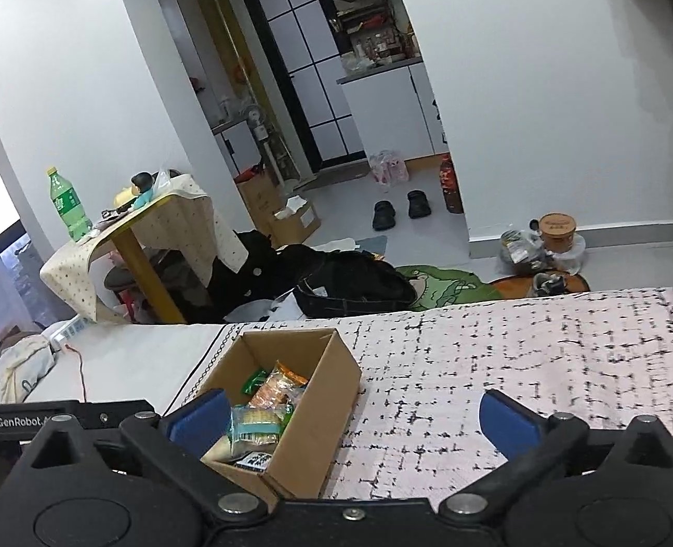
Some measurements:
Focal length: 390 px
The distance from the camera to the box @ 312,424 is 38 cm.
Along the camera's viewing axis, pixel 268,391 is 48 cm out.
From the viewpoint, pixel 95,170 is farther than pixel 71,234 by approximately 61 cm.
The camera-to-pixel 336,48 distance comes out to 278 cm.
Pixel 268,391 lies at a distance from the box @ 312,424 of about 12 cm.
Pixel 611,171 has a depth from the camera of 109 cm.
